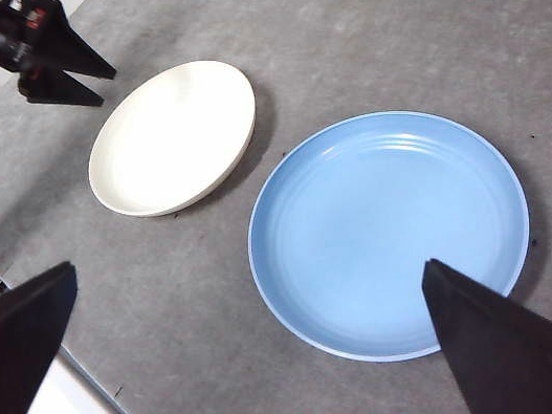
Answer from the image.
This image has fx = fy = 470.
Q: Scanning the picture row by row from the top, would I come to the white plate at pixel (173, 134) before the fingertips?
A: yes
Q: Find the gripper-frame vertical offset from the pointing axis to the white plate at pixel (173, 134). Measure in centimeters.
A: 9.1 centimeters down
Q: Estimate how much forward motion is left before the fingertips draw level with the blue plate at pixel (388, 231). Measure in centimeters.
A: 21.0 centimeters
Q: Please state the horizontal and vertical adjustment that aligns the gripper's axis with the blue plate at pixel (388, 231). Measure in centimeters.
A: 10.4 centimeters to the right, 10.6 centimeters down
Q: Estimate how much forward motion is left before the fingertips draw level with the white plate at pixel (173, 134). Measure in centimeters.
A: 40.0 centimeters
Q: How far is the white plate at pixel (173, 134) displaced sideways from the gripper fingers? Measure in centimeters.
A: 8.5 centimeters to the left
